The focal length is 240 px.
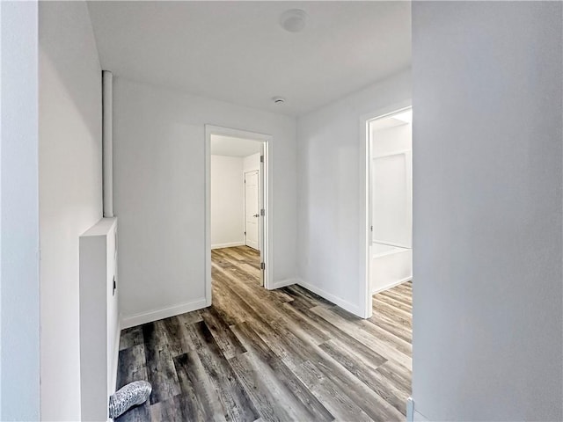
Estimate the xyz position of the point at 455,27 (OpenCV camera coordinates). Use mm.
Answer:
(791, -835, 1081)

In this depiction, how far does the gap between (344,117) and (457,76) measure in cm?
167

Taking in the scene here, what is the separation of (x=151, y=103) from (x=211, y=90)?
61 centimetres

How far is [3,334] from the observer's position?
0.55 meters

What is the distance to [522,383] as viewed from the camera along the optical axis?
902mm

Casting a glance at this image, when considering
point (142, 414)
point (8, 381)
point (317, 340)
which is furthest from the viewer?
point (317, 340)

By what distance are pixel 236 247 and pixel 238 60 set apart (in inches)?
186

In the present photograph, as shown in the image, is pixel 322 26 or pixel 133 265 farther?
pixel 133 265

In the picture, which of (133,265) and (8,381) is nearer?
(8,381)

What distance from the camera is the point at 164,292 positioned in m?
2.48

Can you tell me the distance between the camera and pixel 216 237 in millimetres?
5965

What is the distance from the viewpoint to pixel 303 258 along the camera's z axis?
3.37 m

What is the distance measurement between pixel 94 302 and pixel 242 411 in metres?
1.04

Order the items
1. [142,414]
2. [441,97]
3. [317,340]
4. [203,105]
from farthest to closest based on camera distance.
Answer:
[203,105] > [317,340] > [142,414] > [441,97]

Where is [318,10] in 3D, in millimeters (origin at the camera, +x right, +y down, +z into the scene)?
(219, -1204, 1423)

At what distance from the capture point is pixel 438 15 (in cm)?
114

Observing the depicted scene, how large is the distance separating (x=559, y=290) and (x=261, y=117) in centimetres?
297

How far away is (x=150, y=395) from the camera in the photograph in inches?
59.6

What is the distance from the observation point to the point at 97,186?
5.80ft

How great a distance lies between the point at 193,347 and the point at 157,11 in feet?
7.92

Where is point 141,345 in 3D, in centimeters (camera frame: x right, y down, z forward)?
(-120, 115, 203)

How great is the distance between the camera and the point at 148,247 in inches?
94.3

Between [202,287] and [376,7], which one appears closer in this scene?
[376,7]
